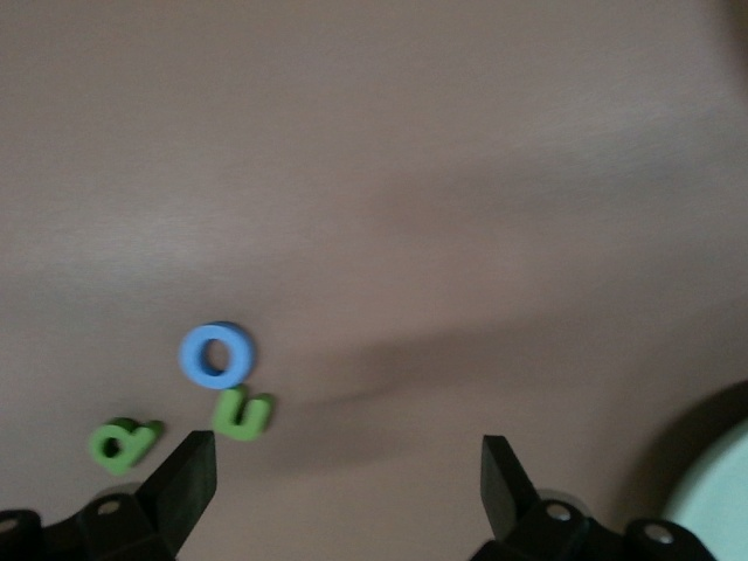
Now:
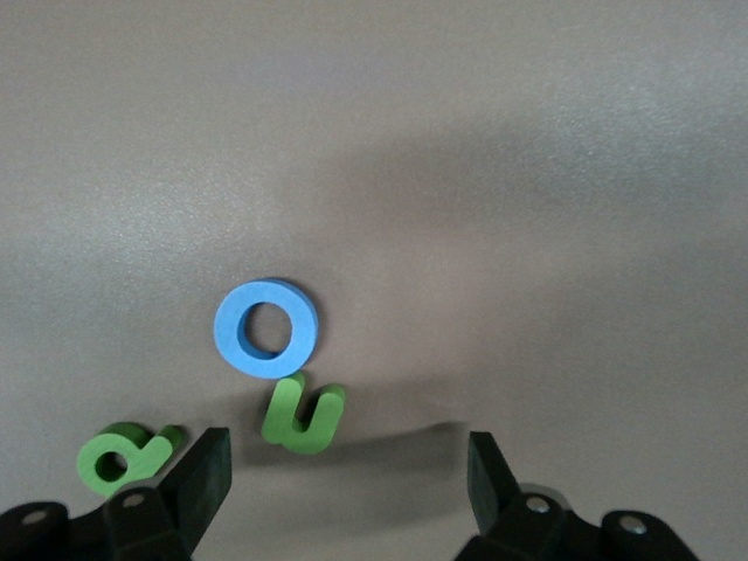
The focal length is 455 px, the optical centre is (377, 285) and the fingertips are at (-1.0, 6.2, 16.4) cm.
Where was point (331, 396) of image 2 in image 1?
[258, 402]
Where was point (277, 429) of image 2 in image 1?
[221, 423]
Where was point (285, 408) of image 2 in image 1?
[227, 409]
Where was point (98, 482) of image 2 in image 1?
[103, 458]
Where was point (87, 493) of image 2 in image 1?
[93, 467]
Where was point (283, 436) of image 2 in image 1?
[225, 427]
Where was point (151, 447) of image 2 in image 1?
[139, 434]
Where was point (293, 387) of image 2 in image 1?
[233, 395]
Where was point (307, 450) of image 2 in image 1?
[242, 437]
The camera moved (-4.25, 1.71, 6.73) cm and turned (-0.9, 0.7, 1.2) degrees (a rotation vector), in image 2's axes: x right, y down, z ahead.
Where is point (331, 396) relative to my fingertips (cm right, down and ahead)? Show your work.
Match in image 1: (258, 402)
Lens distortion: small
Corrected for the turn = (258, 402) rotated by (0.9, -0.7, -1.2) degrees = (255, 397)
Shift in x = 255 − 331 = -76 px
Pixels from centre = 255 − 377 = -122 px
Depth = (focal length × move right − pixels from centre × move ahead) / shift = (455 × (-4.25) − (-122) × 6.73) / (-76) = (-1933.75 − (-821.06)) / (-76) = -1112.69 / (-76) = 14.6 cm
Right of the camera = (x − centre x) × depth / focal length = (331 − 377) × 14.6 / 455 = -1.5 cm
Down from the camera = (y − centre y) × depth / focal length = (396 − 285) × 14.6 / 455 = 3.6 cm
Offset = (right, down, depth) − fingertips = (-1.5, 3.6, 14.6) − (-1.0, 6.2, 16.4) = (-0.5, -2.6, -1.8) cm
Would closing now pinch that exact spot? no
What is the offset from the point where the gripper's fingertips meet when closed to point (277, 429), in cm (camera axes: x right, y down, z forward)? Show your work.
Match in image 1: (221, 423)
Lens distortion: small
Corrected for the turn = (221, 423) rotated by (0.9, -0.7, -1.2) degrees = (218, 419)
Shift in x = 218 − 277 = -59 px
Pixels from centre = 218 − 377 = -159 px
Depth = (focal length × move right − pixels from centre × move ahead) / shift = (455 × (-4.25) − (-159) × 6.73) / (-59) = (-1933.75 − (-1070.07)) / (-59) = -863.68 / (-59) = 14.6 cm
Right of the camera = (x − centre x) × depth / focal length = (277 − 377) × 14.6 / 455 = -3.2 cm
Down from the camera = (y − centre y) × depth / focal length = (429 − 285) × 14.6 / 455 = 4.6 cm
Offset = (right, down, depth) − fingertips = (-3.2, 4.6, 14.6) − (-1.0, 6.2, 16.4) = (-2.2, -1.6, -1.8) cm
Would closing now pinch that exact spot? maybe
